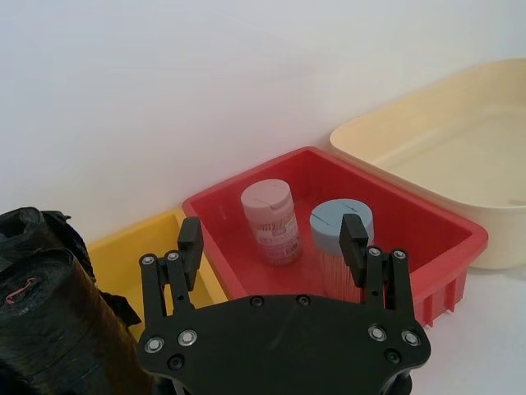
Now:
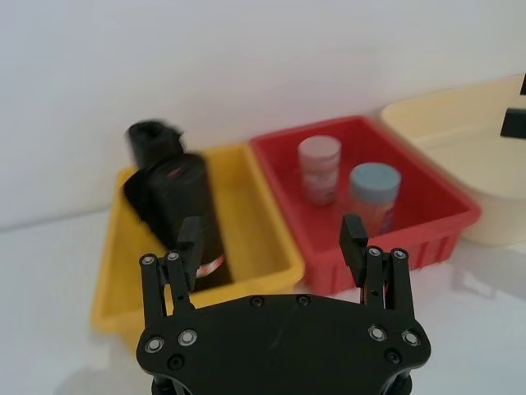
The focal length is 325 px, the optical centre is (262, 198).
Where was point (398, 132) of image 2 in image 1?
[354, 157]
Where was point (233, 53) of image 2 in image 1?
[134, 103]
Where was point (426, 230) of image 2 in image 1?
[427, 276]
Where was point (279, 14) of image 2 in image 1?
[181, 48]
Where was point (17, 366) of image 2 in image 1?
out of view
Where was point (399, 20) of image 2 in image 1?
[323, 36]
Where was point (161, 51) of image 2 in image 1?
[33, 115]
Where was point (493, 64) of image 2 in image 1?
[431, 68]
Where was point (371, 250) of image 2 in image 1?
on the gripper
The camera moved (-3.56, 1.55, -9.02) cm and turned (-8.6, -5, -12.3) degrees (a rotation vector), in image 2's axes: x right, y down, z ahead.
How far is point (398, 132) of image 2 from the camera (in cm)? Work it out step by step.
Same point in image 1: (354, 157)
Lens distortion: small
Corrected for the turn = (354, 157) rotated by (8.6, 5, 12.3) degrees = (401, 130)
Shift in x = 401 − 398 = 3 px, too small to triangulate
Estimated depth ≈ 44.8 cm
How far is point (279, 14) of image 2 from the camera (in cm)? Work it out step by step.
Same point in image 1: (181, 48)
Lens distortion: small
Corrected for the turn = (181, 48) rotated by (8.6, 5, 12.3) degrees = (246, -25)
Shift in y = -25 − 14 = -39 px
Pixels from centre = -25 − 198 = -223 px
Depth = (focal length × move down − pixels from centre × move ahead) / shift = (325 × 1.55 − (-223) × (-9.02)) / (-39) = (503.75 − 2011.46) / (-39) = -1507.71 / (-39) = 38.7 cm
